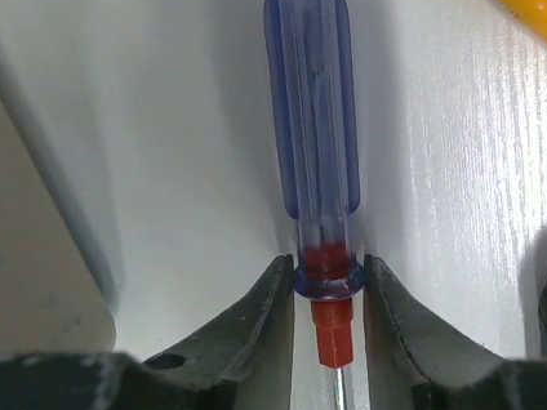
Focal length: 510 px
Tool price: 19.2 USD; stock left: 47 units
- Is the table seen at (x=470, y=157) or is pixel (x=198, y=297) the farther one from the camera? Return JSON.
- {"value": "pixel (x=198, y=297)"}
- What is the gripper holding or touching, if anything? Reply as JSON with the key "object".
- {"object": "screwdriver"}
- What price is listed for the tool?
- The listed price is 19.2 USD.
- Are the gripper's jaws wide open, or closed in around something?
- The jaws are closed in around something.
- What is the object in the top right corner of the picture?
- It is a yellow object, only partly in view, so I can't tell exactly what it is.
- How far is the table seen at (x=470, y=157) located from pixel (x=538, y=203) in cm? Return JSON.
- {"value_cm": 2}
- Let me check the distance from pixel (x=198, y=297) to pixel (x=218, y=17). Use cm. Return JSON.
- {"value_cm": 9}
